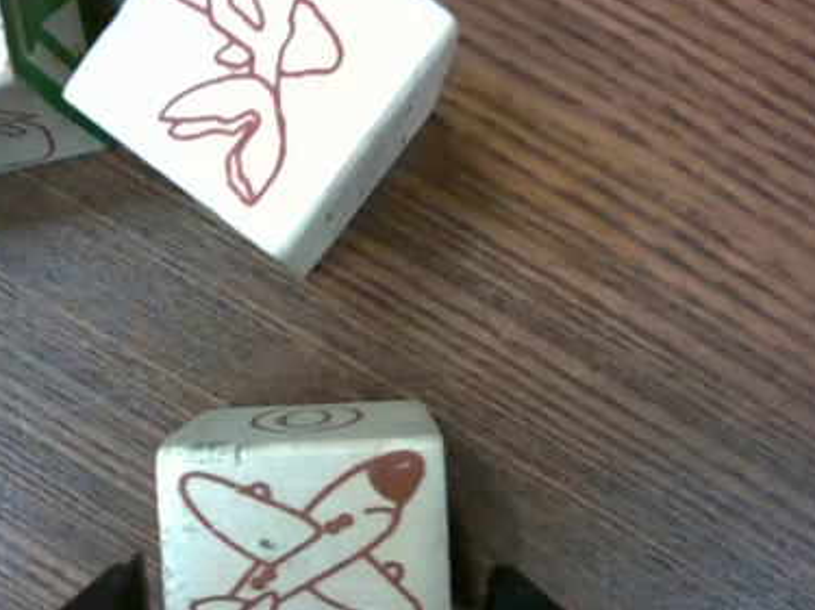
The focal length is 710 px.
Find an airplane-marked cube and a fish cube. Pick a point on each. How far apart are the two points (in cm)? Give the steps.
Airplane-marked cube: pixel (301, 485), depth ≈ 7.5 cm
Fish cube: pixel (261, 72), depth ≈ 7.1 cm
Difference in the image plane ≈ 4.3 cm
Depth difference = 7.5 - 7.1 = 0.4 cm
Total distance = √(difference in the image plane² + depth difference²) = √(4.3² + 0.4²) = 4.3 cm
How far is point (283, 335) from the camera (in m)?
0.102
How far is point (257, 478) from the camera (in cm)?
7.5
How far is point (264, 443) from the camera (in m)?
0.077
